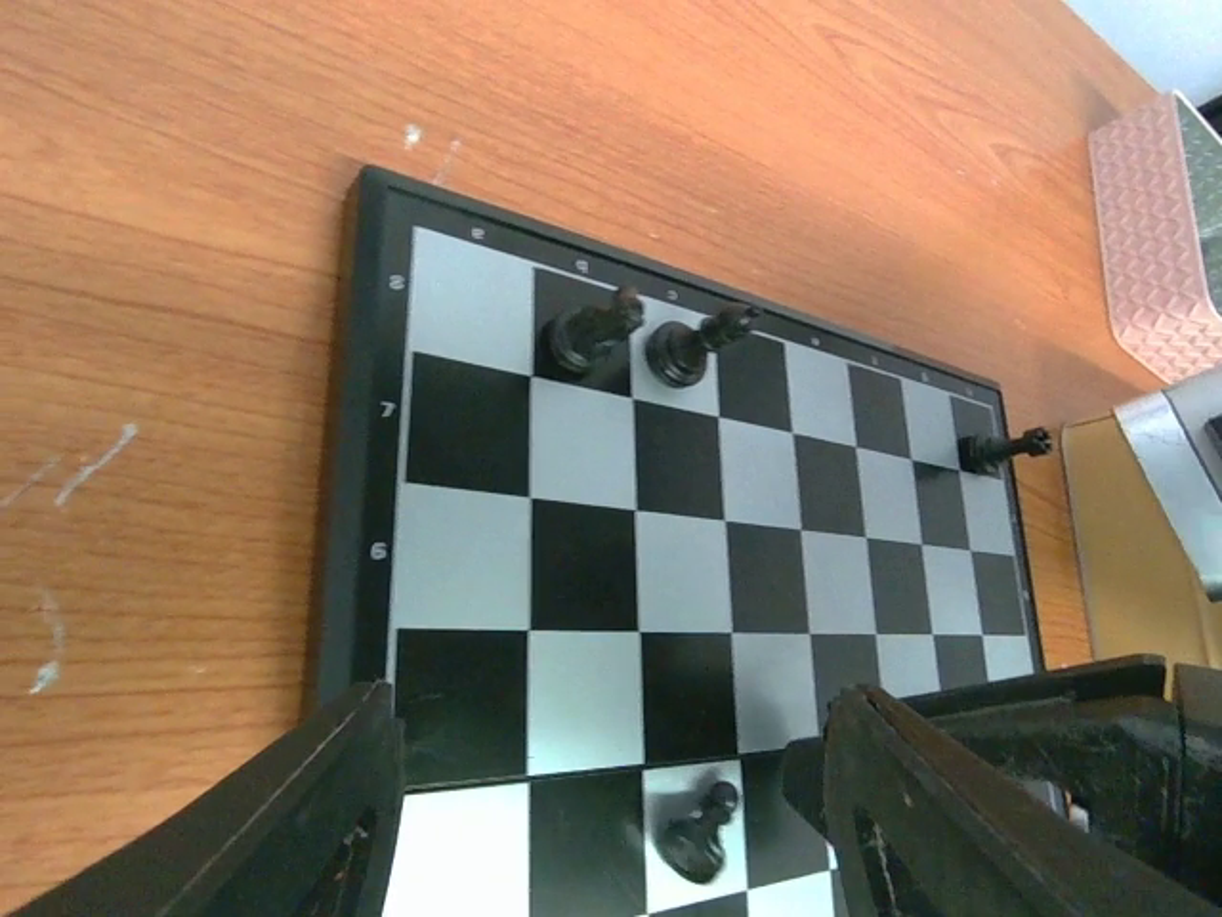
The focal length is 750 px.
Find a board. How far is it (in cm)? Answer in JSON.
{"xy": [617, 583], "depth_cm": 19.0}
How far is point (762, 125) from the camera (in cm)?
30.0
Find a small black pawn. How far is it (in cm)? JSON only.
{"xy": [690, 845], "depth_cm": 18.1}
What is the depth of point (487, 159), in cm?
22.0
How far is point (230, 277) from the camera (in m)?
0.171
